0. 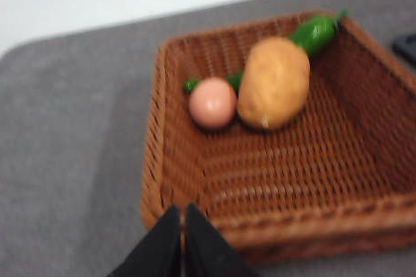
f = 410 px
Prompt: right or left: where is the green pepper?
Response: right

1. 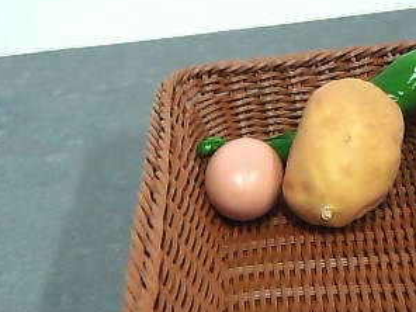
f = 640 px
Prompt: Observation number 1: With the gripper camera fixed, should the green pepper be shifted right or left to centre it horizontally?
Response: left

